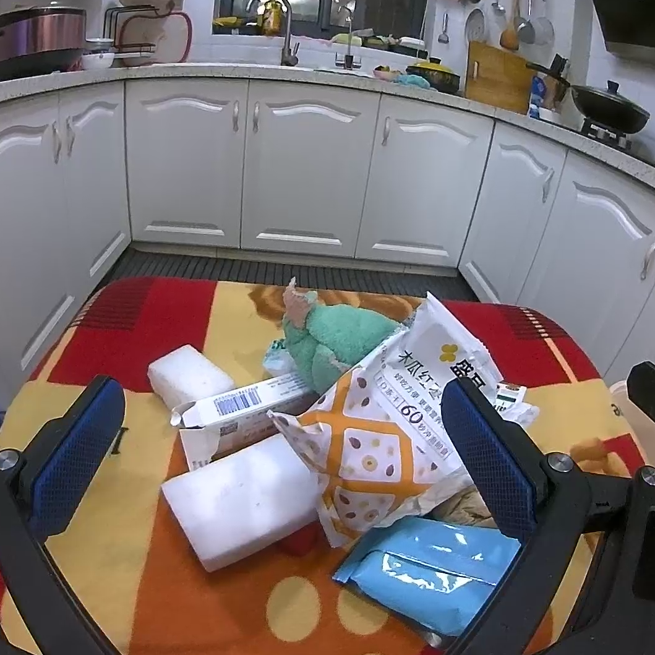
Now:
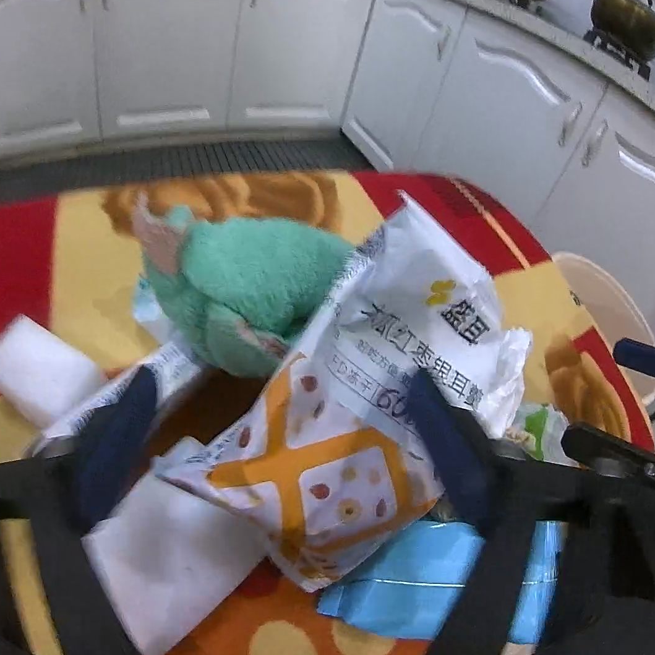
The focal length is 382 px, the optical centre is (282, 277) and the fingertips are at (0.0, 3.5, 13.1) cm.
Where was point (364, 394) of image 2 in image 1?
[394, 403]
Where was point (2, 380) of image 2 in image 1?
[166, 376]
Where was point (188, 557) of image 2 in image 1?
[261, 495]
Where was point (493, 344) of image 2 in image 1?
[489, 397]
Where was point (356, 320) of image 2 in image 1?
[395, 360]
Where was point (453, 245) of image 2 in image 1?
[460, 325]
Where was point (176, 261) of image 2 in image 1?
[304, 320]
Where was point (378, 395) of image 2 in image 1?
[403, 407]
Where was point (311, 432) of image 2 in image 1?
[358, 412]
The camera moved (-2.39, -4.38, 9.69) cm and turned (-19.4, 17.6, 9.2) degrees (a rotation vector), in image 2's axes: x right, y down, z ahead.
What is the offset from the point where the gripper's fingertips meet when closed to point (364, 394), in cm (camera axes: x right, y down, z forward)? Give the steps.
In image 1: (394, 403)
Lens distortion: small
Without the rotation = (394, 403) rotated by (19.4, -17.6, -9.2) degrees = (278, 258)
Parallax in y = 258 - 394 = -136 px
Pixels from centre = 258 - 277 = -19 px
Depth = (focal length × move down - pixels from centre × move ahead) / parallax = (382 × (-4.38) - (-19) × 9.69) / (-136) = (-1673.16 - (-184.11)) / (-136) = -1489.05 / (-136) = 10.9 cm
Right of the camera ≈ 2.5 cm
Down from the camera ≈ 3.5 cm
From the fingertips = (right, down, depth) - fingertips = (2.5, 3.5, 10.9) - (0.0, 3.5, 13.1) = (2.5, 0.0, -2.2) cm
Between the fingers? maybe
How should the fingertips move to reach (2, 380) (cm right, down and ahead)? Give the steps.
In image 1: (166, 376)
Lens distortion: too large to triangulate
Depth by eye ≈ 14.1 cm
Right of the camera ≈ -13.4 cm
Down from the camera ≈ 4.9 cm
From the fingertips = (right, down, depth) - fingertips = (-13.4, 4.9, 14.1) - (0.0, 3.5, 13.1) = (-13.4, 1.4, 1.0) cm
Between the fingers? no
